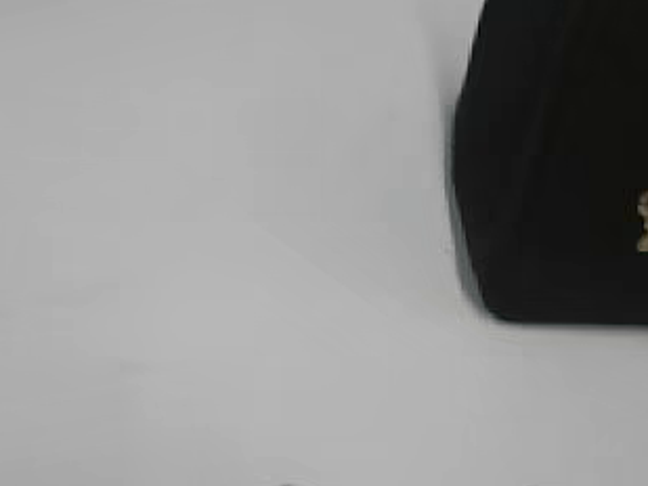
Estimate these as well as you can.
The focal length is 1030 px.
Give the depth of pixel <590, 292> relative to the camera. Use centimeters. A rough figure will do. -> 35 cm.
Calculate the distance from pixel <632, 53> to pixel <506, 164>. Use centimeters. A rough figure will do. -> 6 cm.
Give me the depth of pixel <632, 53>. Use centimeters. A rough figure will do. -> 29 cm.
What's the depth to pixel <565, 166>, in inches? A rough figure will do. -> 13 in.
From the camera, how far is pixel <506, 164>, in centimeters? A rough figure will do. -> 34 cm.
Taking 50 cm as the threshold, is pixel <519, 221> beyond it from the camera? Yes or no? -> No.
